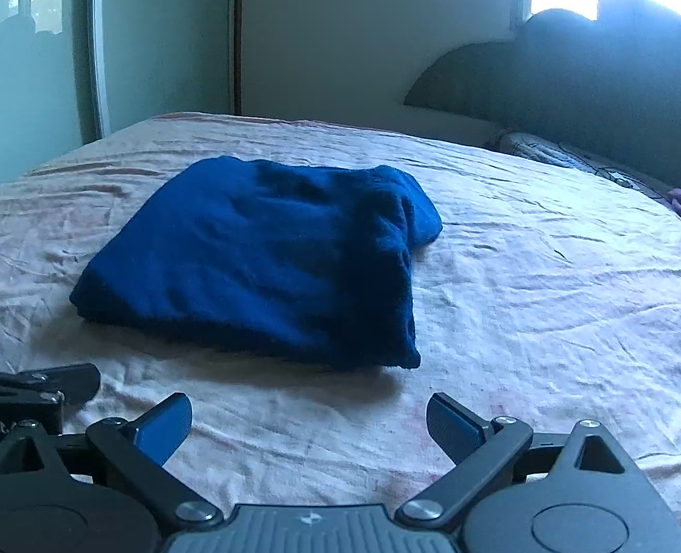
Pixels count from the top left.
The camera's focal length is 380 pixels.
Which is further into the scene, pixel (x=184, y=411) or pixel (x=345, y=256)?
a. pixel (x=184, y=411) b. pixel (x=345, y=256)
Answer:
b. pixel (x=345, y=256)
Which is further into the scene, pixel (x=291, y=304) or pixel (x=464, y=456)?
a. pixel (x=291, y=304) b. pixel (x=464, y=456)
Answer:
a. pixel (x=291, y=304)
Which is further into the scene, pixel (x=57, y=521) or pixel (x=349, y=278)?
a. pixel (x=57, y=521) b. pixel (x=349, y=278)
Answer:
b. pixel (x=349, y=278)
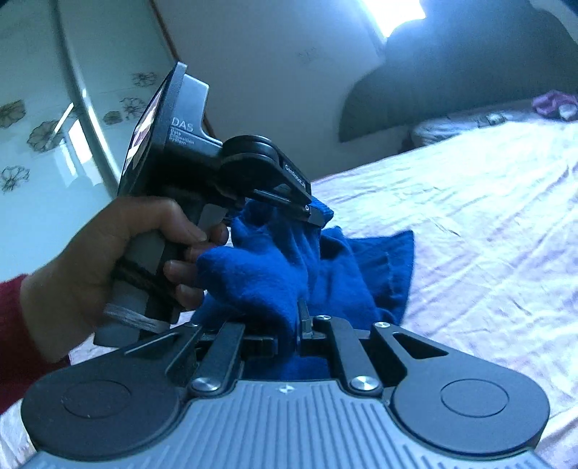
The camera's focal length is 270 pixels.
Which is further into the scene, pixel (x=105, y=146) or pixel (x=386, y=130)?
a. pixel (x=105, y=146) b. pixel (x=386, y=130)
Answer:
b. pixel (x=386, y=130)
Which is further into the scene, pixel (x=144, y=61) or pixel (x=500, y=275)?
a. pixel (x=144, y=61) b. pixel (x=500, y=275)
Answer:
a. pixel (x=144, y=61)
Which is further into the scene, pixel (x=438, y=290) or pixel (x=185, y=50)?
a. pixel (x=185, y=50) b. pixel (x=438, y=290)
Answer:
a. pixel (x=185, y=50)
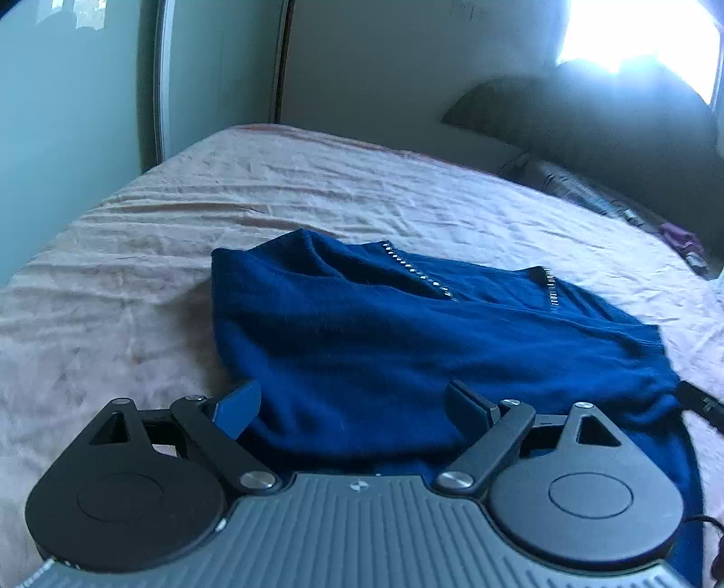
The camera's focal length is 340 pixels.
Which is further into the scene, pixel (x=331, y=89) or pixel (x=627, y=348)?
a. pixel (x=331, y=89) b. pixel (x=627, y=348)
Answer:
a. pixel (x=331, y=89)
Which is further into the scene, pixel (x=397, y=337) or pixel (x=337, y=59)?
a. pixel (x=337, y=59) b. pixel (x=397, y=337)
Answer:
a. pixel (x=337, y=59)
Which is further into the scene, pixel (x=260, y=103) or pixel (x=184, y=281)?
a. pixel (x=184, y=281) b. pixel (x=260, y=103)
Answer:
b. pixel (x=260, y=103)
